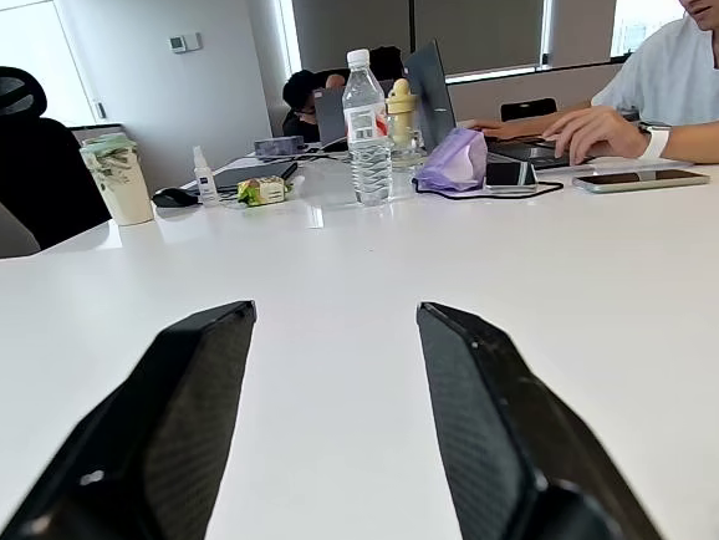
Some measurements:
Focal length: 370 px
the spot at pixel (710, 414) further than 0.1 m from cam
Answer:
yes
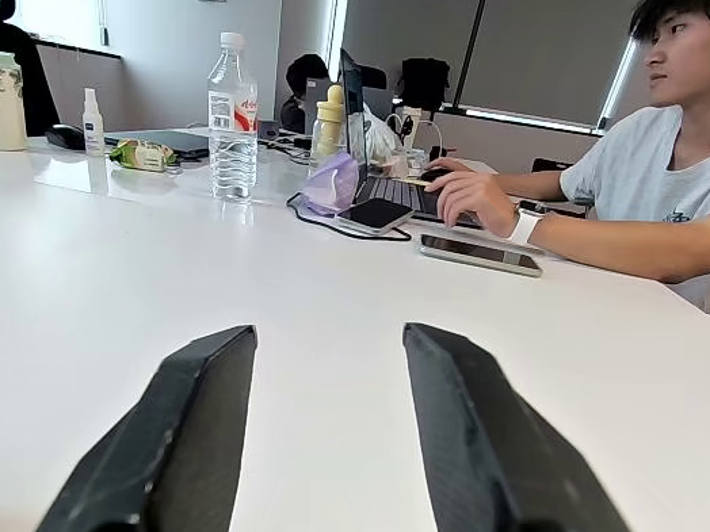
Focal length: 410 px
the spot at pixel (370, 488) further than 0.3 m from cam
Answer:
no
